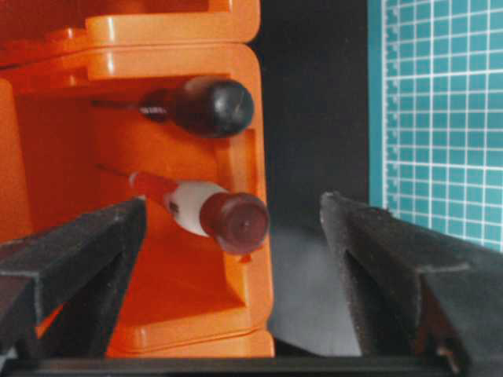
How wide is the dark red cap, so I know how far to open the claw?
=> 0.021m
